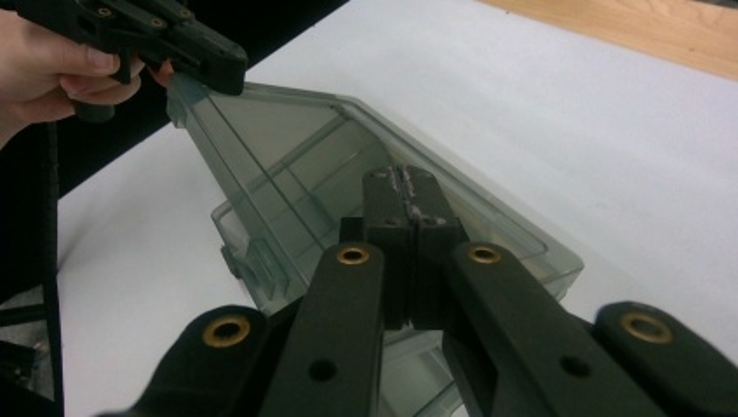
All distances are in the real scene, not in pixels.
est. distance pixel (x=91, y=70) to pixel (x=53, y=113): 8 cm
3D dist pixel (x=700, y=61) to pixel (x=185, y=259): 44 cm
est. distance pixel (x=456, y=306) to pixel (x=465, y=84): 29 cm
